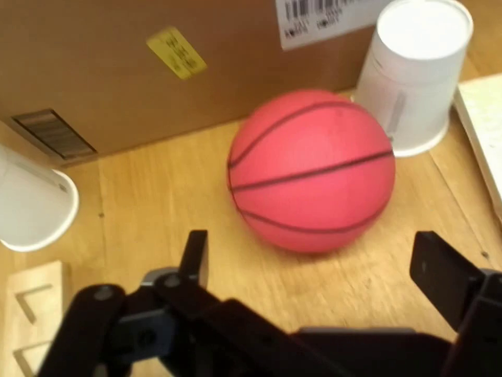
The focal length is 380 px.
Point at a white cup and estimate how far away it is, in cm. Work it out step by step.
Location: (408, 89)
Edges: (364, 62), (456, 86)
Apparent size = sqrt((456 - 364)^2 + (86 - 62)^2) = 95 px
Physical size ≈ 7.0 cm
Depth = focal length * physical size / apparent size = 380 * 7.0 / 95 = 28.0 cm
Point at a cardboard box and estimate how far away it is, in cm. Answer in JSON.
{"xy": [112, 94], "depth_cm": 32.1}
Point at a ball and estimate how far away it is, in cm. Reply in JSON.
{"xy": [311, 173], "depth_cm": 23.1}
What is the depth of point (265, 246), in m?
0.331
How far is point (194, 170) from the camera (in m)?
0.375
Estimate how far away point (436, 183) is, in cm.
32.7
